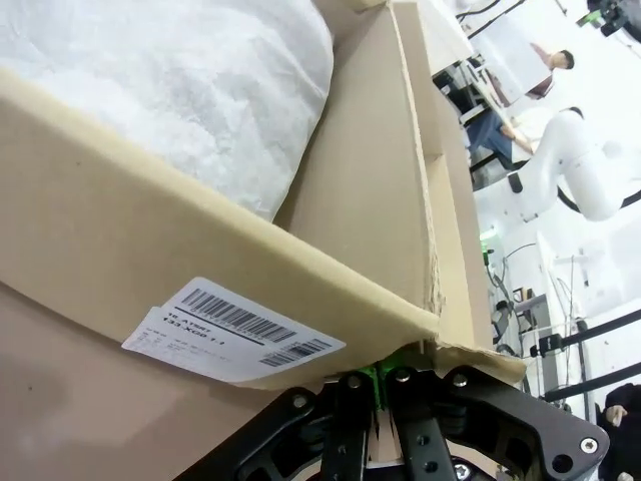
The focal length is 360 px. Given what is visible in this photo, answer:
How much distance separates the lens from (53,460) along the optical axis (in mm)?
100

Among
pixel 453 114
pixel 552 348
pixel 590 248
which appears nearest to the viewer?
pixel 453 114

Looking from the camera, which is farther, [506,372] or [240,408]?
[240,408]

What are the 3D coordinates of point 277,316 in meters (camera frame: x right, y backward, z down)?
(-0.012, -0.096, 0.019)

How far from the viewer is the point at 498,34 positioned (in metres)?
2.053

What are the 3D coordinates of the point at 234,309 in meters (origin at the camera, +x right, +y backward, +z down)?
(-0.024, -0.095, 0.017)

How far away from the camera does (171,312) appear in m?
0.099

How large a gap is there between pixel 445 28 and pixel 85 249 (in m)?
0.502

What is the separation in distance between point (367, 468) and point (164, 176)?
82mm

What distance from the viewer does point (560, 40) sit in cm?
193.5

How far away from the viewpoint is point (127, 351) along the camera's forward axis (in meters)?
0.146

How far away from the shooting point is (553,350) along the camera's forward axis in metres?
0.838

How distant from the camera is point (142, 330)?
0.109 meters

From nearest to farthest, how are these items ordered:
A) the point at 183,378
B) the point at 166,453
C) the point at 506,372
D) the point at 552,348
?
the point at 506,372 → the point at 166,453 → the point at 183,378 → the point at 552,348

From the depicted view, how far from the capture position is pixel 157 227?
7.3 centimetres

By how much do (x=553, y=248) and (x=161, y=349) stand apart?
133.7 cm

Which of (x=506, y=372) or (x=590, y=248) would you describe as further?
(x=590, y=248)

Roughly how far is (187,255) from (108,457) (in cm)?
11.5

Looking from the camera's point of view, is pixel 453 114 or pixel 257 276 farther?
pixel 453 114

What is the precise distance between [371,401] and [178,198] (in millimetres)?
77

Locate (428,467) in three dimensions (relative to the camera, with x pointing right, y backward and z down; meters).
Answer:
(0.025, -0.072, 0.052)

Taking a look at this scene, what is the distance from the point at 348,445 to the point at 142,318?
0.235ft

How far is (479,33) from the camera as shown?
2.142m
